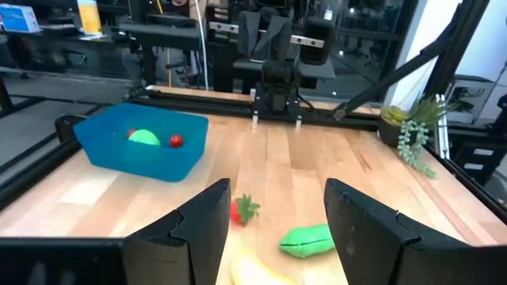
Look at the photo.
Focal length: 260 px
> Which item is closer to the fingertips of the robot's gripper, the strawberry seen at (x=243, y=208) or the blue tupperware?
strawberry
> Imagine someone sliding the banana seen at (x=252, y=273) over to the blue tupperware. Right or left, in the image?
left
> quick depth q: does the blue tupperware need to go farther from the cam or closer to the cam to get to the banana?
closer
